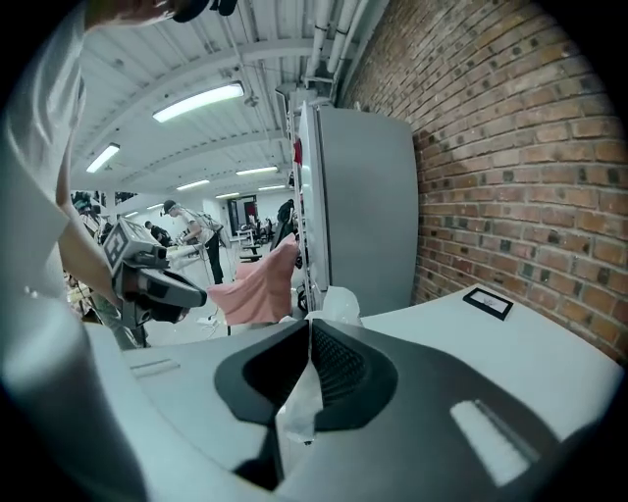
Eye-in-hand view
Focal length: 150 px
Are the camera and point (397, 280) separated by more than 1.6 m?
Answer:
Nope
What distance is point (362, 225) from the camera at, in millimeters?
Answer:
633 mm
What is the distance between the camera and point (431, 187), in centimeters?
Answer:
60.8 cm
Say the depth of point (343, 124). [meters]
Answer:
0.526 m
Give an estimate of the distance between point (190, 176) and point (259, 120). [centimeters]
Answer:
287.2 cm
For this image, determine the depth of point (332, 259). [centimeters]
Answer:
64.3 cm
